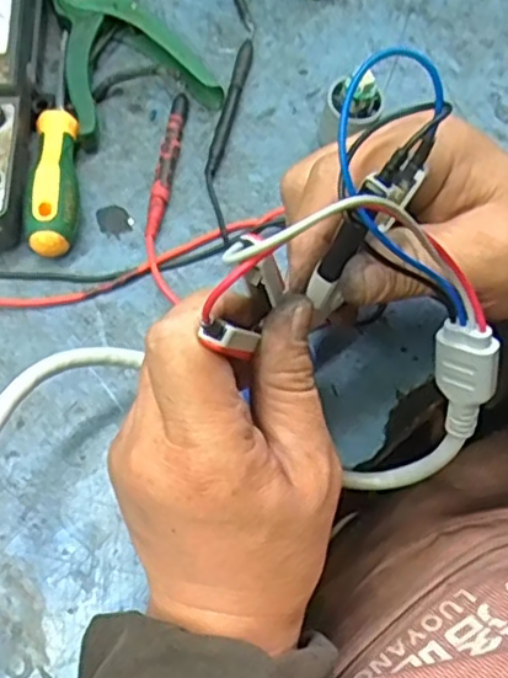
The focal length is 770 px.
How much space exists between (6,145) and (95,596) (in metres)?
0.23

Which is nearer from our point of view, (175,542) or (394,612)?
(175,542)

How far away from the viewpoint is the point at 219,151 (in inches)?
17.44

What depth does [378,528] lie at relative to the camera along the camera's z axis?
0.41m

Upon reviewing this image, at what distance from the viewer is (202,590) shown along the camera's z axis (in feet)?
0.90

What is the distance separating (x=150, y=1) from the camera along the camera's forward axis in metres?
0.50

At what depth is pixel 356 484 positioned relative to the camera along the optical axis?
0.35 metres

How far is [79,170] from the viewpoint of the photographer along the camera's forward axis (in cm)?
44.4

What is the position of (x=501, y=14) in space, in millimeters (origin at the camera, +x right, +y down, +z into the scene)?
(155, -202, 507)

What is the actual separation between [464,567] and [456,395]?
91 mm

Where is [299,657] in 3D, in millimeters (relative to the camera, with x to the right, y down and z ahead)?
(17, 116, 273)

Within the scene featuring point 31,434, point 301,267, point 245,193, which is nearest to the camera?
point 301,267

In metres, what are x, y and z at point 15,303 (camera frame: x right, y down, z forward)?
(-0.124, -0.018, 0.402)

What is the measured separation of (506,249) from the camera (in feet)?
0.94

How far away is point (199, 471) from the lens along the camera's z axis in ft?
0.81

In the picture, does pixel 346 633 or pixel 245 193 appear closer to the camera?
pixel 346 633

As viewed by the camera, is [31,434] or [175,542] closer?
[175,542]

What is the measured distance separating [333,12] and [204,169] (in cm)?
14.7

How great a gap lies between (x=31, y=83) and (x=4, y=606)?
287 mm

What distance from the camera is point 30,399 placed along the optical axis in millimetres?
380

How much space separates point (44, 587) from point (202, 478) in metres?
0.13

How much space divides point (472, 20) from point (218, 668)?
426mm

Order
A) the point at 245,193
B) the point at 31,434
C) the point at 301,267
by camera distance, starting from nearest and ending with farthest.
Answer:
the point at 301,267, the point at 31,434, the point at 245,193
